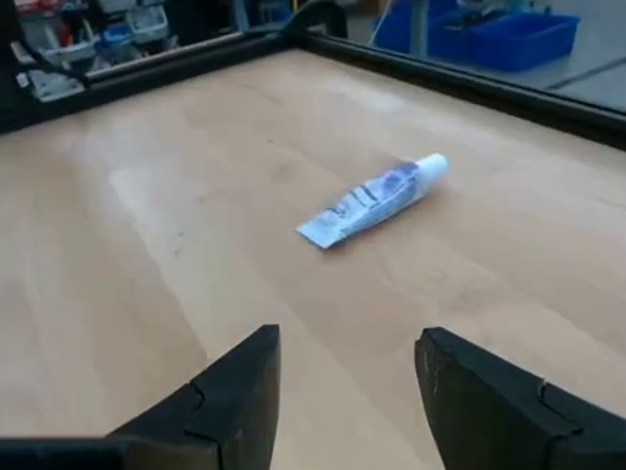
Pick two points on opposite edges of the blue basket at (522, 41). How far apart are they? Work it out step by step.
Physical size ≈ 62.5 cm
Opposite edges: (469, 41), (573, 41)
Size in the image = 573 - 469 = 104 px
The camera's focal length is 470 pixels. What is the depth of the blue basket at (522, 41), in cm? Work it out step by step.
Depth = focal length · physical size / size in the image = 470 · 62.5 / 104 = 282.5 cm
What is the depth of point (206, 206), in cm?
32.6
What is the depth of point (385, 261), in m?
0.252
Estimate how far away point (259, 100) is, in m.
0.487
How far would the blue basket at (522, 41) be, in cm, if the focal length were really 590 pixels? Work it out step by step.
Depth = focal length · physical size / size in the image = 590 · 62.5 / 104 = 354.6 cm
